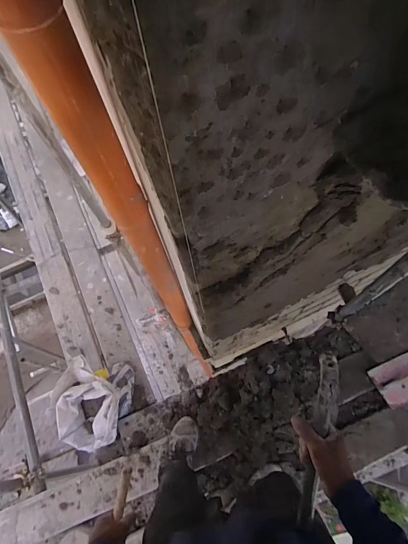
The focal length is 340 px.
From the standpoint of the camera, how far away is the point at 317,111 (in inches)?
18.14

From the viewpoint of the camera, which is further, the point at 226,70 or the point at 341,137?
the point at 341,137

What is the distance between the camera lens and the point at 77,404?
138.7 cm

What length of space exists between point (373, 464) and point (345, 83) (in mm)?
1302

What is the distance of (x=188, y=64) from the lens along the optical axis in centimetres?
33.3

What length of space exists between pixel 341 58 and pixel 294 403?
1056 millimetres

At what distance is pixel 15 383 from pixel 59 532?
61.0 cm

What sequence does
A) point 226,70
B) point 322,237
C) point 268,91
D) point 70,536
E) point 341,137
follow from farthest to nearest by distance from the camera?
point 70,536, point 322,237, point 341,137, point 268,91, point 226,70

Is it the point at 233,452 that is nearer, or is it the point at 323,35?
the point at 323,35

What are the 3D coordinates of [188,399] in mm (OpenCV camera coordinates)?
(-63, 517, 1395)

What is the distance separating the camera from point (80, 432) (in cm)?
138.3

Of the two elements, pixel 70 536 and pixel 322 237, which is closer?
pixel 322 237

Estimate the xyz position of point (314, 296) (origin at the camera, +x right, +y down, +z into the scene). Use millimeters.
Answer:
(608, 136, 1887)

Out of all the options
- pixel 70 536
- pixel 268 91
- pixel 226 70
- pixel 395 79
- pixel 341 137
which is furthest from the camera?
pixel 70 536

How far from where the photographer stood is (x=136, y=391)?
1461 mm

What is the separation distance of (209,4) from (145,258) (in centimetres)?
92.3

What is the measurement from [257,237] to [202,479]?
967mm

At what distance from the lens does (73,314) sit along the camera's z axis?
164.3cm

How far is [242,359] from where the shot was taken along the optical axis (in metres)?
2.512

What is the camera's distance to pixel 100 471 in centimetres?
127.6

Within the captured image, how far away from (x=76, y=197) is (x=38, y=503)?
1387mm

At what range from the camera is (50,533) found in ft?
3.979

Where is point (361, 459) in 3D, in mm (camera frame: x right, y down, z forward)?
(568, 678, 1236)
